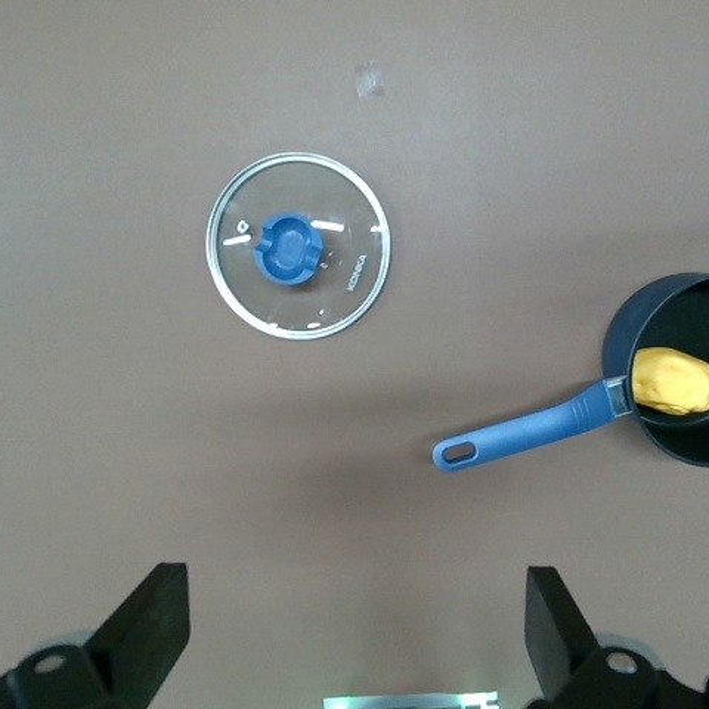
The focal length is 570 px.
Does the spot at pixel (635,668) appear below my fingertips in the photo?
yes

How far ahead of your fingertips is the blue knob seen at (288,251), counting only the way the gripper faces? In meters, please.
about 0.34 meters

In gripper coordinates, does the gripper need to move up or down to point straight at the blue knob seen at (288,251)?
up

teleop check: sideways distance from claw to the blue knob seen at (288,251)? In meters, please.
left: 0.08 meters

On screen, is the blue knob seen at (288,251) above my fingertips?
yes

